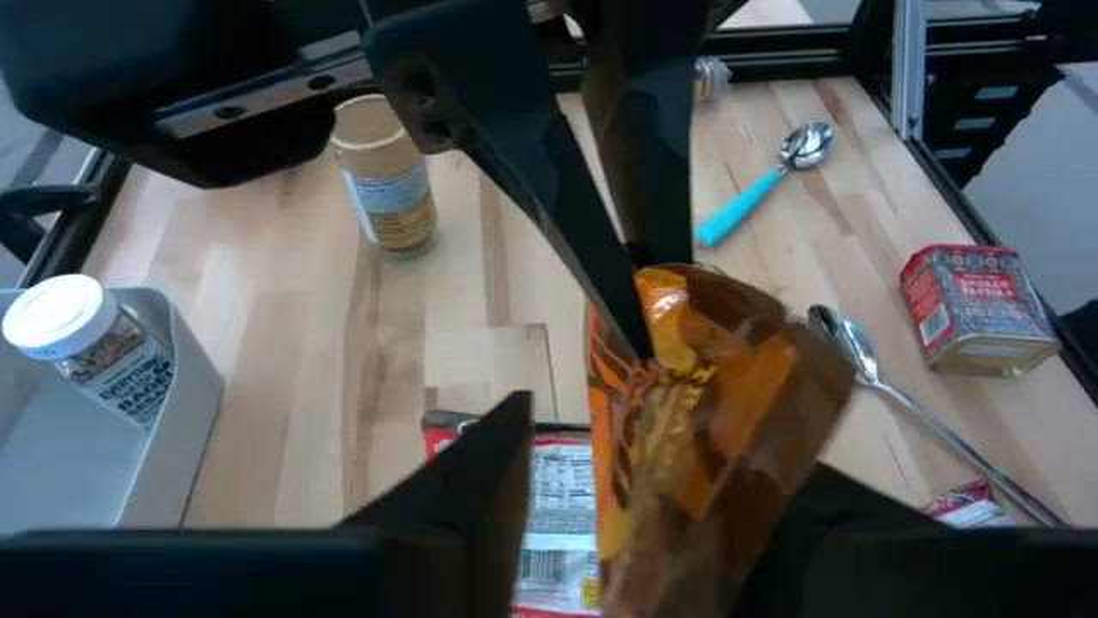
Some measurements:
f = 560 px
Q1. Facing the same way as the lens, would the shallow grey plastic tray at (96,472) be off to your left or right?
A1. Left

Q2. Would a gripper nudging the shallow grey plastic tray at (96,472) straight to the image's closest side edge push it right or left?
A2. Left

